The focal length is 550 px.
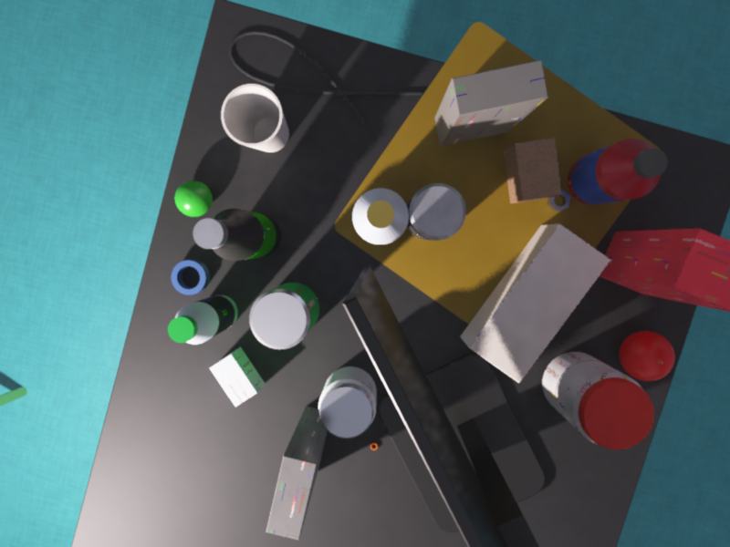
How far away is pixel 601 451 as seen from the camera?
772 millimetres

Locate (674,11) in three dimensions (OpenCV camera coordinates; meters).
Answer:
(0.802, -0.679, 1.423)

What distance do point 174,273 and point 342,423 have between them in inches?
12.12

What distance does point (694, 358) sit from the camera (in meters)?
1.475

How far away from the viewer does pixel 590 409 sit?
2.035 ft

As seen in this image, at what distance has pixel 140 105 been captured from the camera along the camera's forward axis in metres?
1.478

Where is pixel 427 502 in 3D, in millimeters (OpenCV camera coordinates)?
(88, 323, 773)

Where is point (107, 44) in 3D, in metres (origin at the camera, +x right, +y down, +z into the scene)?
(-0.690, -0.614, 1.471)

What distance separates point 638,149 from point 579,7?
102.6cm

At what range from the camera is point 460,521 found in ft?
0.957

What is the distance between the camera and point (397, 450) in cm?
77.2

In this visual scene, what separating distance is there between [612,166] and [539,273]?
5.86 inches

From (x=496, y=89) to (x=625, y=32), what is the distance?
111.1cm

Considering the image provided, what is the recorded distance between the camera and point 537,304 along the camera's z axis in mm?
679

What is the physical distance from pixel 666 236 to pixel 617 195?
0.070 metres

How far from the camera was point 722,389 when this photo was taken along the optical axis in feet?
4.850

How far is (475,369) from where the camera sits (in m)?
0.760

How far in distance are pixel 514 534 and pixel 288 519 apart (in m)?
0.246
